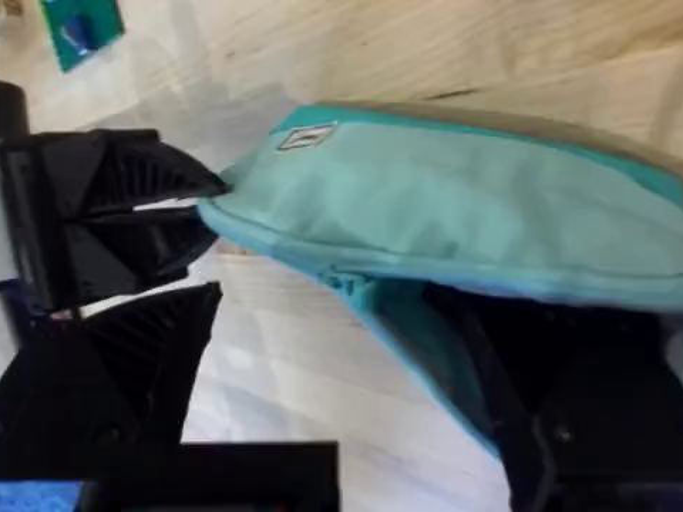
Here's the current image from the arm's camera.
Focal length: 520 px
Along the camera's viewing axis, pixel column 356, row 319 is 344 millimeters out.
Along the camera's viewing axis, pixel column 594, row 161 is 186 millimeters out.
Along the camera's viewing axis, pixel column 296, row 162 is 243 millimeters out.
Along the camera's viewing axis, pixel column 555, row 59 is 209 millimeters out.
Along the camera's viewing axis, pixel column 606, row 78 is 199 millimeters out.
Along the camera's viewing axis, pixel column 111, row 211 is 277 millimeters out.
